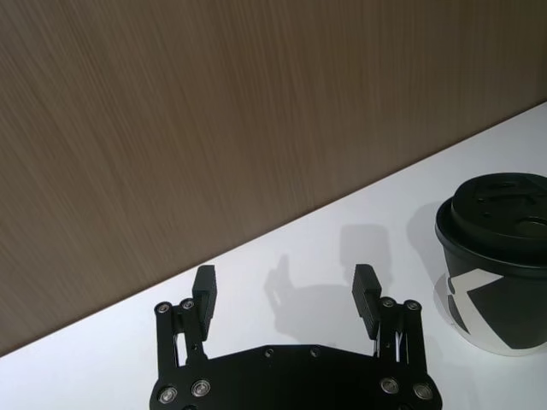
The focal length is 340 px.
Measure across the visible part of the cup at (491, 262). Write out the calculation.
Actual span ≈ 12.4 cm
Opposite edges: (491, 174), (491, 351)
Span in the image = 351 - 174 = 177 px
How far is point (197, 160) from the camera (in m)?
0.358
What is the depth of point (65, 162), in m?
0.303
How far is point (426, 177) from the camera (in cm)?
46.5
